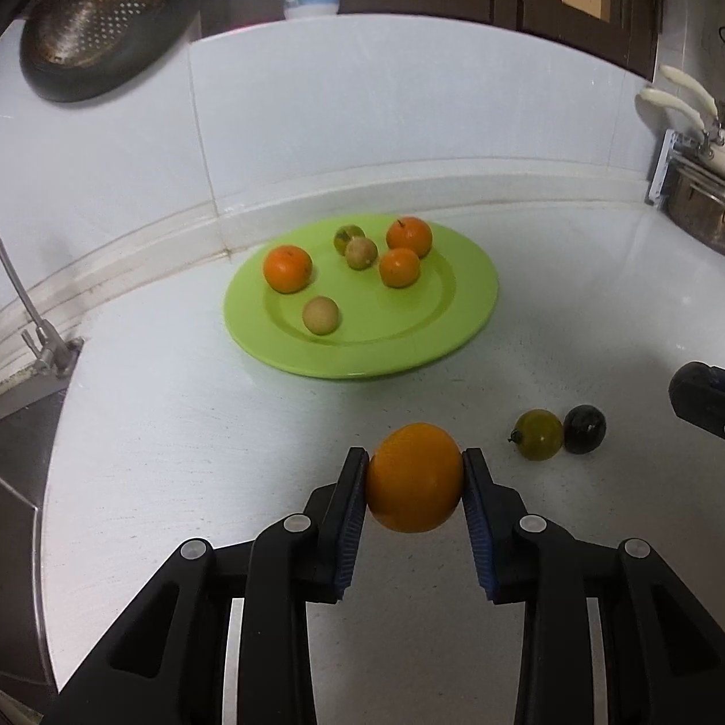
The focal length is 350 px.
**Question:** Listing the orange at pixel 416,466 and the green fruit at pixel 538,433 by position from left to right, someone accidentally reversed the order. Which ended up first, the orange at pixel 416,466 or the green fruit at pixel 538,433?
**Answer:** The green fruit.

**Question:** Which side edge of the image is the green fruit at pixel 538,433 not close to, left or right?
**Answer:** Left.

